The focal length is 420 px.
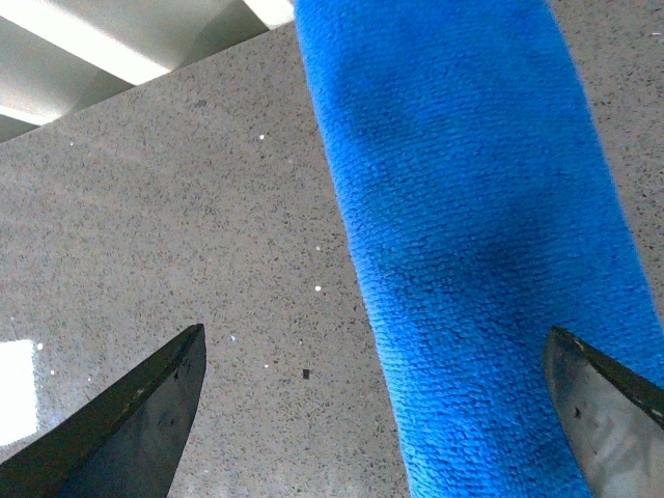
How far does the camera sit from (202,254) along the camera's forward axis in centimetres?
35.5

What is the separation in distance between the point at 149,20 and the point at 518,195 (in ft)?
1.110

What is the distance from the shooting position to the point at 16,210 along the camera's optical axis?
0.452 meters

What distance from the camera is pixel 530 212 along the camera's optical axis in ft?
0.405

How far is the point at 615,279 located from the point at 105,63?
0.411 m

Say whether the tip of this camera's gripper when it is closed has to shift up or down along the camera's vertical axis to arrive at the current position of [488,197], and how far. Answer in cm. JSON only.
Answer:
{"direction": "up", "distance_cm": 3.9}

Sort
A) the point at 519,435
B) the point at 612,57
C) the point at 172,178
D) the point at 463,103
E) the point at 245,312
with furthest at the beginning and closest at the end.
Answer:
the point at 172,178 → the point at 245,312 → the point at 612,57 → the point at 463,103 → the point at 519,435

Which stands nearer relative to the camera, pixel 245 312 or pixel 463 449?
pixel 463 449

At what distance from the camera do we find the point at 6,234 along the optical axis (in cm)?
45.4

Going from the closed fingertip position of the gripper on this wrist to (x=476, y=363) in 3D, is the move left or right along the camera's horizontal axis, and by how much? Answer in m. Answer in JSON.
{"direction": "right", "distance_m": 0.031}

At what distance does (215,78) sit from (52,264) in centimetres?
25.4

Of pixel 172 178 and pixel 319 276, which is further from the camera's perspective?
pixel 172 178

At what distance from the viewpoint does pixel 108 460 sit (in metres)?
0.064

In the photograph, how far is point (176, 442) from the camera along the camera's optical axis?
0.087 meters

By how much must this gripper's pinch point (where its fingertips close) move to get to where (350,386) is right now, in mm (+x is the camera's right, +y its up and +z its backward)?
(4, -73, -195)

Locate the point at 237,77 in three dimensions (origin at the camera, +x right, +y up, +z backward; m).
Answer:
(-0.083, 0.156, -0.362)

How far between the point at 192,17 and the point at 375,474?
384 mm

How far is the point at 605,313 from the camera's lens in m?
0.118

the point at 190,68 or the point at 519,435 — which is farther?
the point at 190,68

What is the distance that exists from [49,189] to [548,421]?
49.8cm

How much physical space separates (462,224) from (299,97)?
254 millimetres

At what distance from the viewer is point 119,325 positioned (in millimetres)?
381

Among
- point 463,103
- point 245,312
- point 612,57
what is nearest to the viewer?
point 463,103

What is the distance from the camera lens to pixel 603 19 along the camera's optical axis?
0.264 m

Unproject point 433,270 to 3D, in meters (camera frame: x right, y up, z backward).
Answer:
(0.030, -0.004, -0.121)

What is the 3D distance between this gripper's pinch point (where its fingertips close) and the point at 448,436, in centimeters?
3.7

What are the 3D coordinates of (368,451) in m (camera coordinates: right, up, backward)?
(0.026, -0.137, -0.288)
